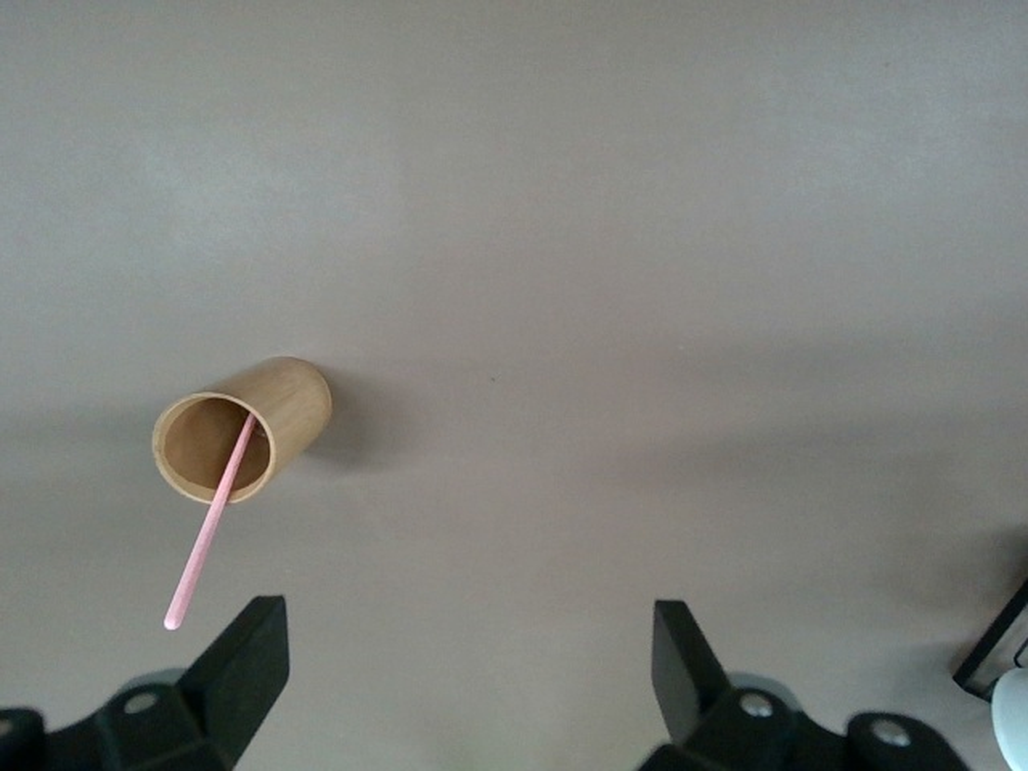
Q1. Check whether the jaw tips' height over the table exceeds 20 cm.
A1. Yes

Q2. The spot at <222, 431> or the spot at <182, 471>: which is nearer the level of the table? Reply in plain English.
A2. The spot at <222, 431> is lower.

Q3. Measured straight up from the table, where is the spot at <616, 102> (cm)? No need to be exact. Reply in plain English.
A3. It's 0 cm up.

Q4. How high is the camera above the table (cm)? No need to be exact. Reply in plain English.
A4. The camera is at 51 cm.

